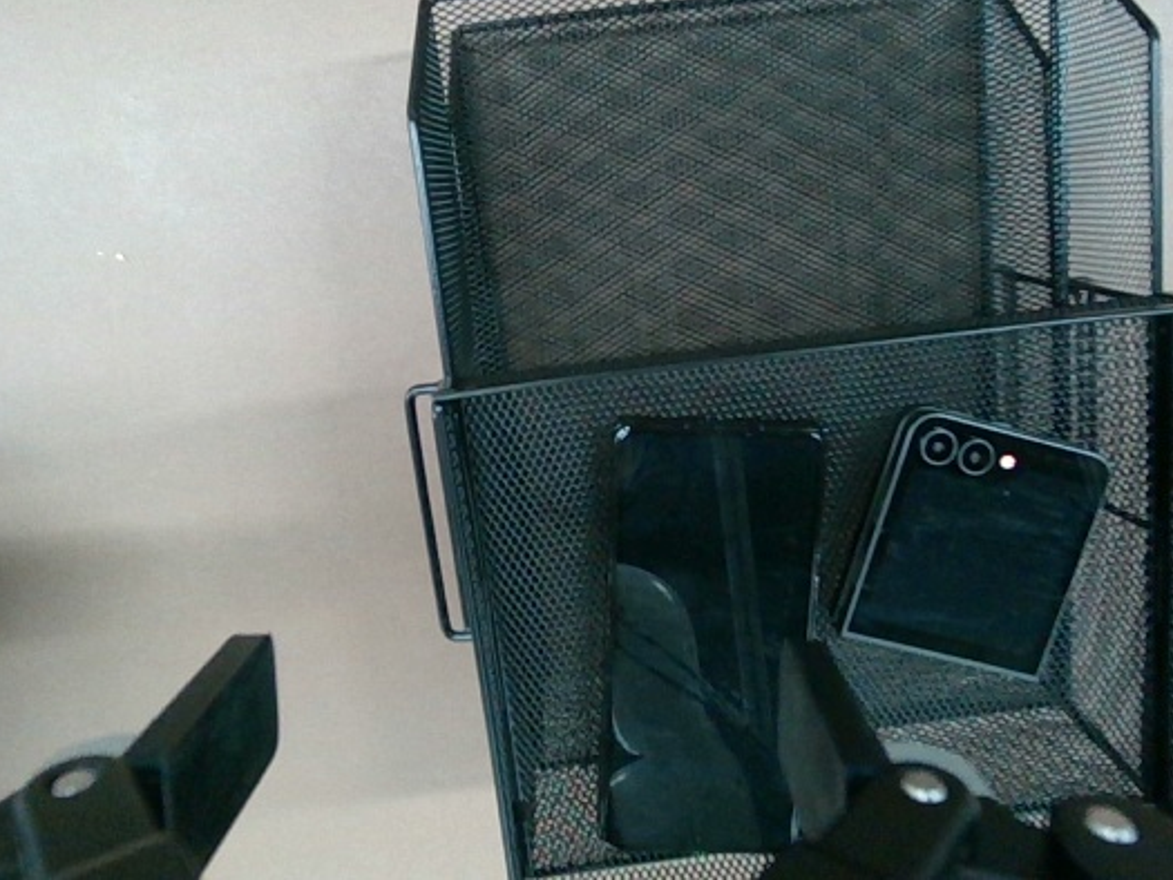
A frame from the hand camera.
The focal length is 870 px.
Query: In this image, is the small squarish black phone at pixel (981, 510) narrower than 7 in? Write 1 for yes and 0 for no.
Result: 1
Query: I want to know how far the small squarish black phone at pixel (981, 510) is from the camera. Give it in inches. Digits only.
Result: 11.1
